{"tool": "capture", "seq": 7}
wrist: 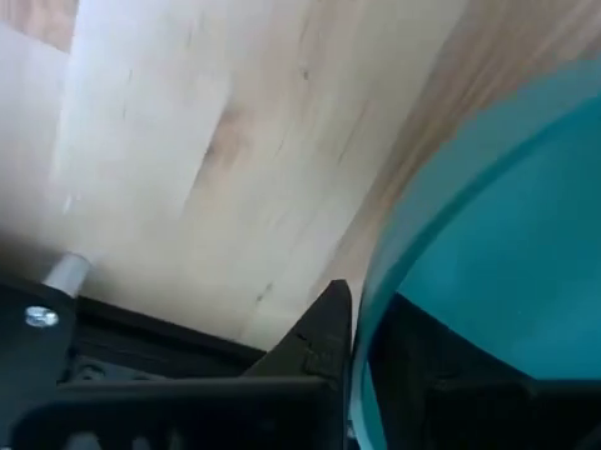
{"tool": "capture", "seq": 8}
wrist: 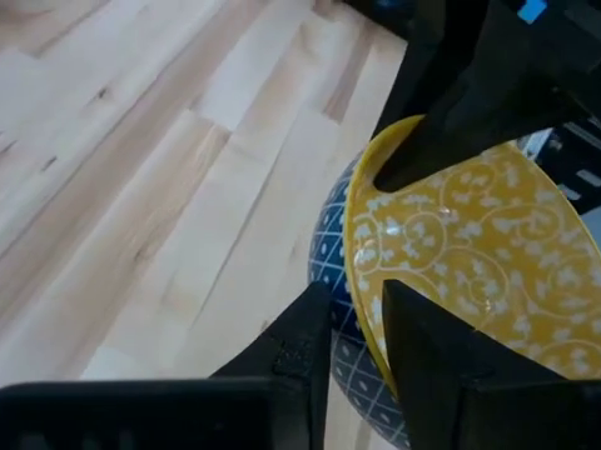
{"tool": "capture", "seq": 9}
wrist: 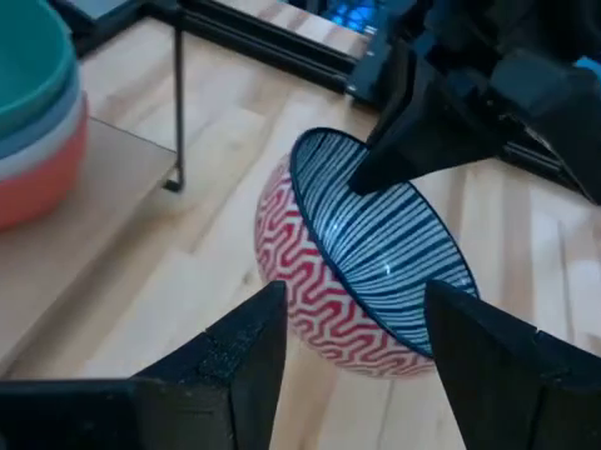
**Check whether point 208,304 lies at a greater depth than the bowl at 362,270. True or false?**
True.

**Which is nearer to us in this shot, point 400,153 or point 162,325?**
Point 400,153.

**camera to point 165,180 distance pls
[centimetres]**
37.5 cm.

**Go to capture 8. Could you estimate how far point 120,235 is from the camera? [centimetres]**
25.9 cm.

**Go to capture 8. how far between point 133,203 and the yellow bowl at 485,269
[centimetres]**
21.6 cm.

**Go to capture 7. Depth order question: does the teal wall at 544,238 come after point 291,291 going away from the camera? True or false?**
False.

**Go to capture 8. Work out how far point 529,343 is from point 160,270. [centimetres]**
20.6 cm.

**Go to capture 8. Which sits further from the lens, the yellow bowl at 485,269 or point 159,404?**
The yellow bowl at 485,269.

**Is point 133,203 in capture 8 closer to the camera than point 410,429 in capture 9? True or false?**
True.

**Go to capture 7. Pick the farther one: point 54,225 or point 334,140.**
Point 54,225.

